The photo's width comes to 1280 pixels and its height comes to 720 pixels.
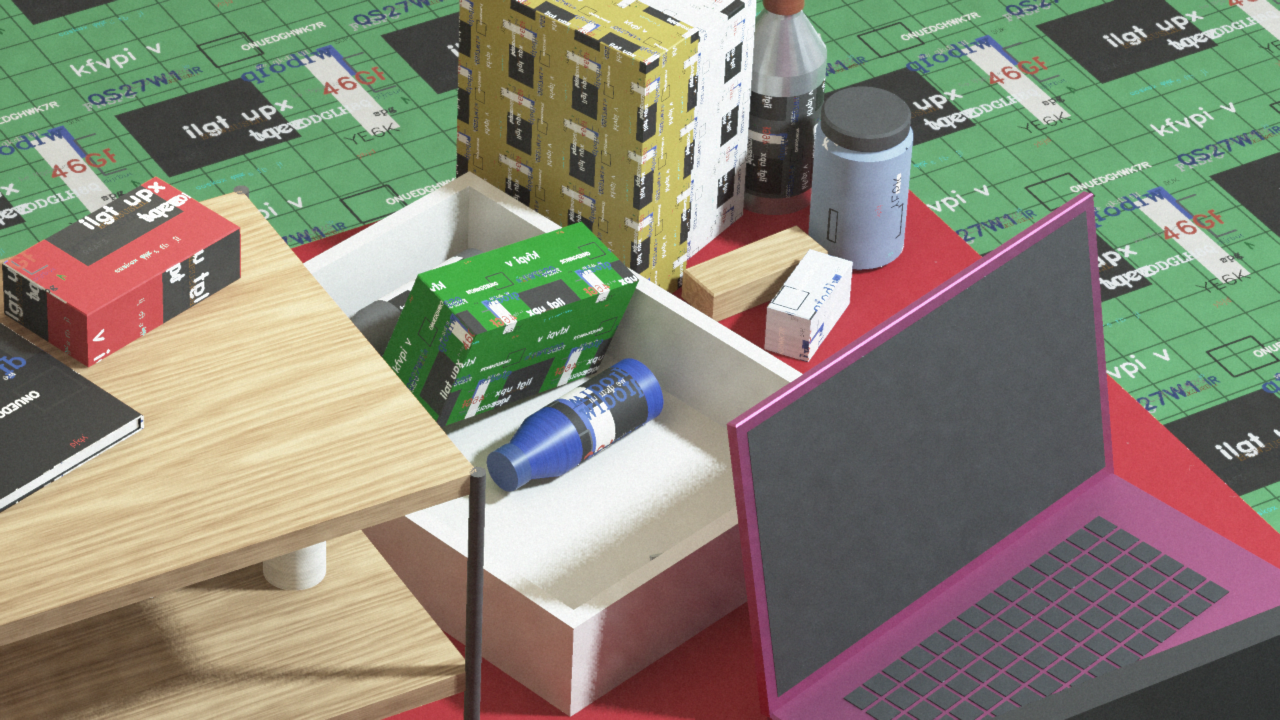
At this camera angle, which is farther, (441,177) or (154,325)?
(441,177)

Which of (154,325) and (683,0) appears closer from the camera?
(154,325)

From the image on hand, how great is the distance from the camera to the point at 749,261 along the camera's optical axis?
364.8 centimetres

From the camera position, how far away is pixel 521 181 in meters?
3.64

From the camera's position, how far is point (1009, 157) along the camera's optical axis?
5447 mm

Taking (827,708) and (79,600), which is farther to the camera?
(827,708)

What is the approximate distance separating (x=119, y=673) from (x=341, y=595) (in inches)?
5.93

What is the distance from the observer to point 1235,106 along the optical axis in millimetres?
5538

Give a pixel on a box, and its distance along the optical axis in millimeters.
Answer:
[509, 323], 3438 millimeters

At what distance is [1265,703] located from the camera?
2.84 meters

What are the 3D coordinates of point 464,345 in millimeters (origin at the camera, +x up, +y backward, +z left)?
(10, -3426, 117)

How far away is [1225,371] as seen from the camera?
5.17 meters

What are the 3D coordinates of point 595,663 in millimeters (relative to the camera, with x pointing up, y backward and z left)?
(-195, -3289, 29)

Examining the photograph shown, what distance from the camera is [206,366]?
10.009 ft

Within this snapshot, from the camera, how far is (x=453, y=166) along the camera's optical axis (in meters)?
5.39

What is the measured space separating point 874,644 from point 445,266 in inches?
15.54

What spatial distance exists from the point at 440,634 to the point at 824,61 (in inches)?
29.17

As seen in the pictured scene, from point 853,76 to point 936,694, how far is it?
2.31 meters
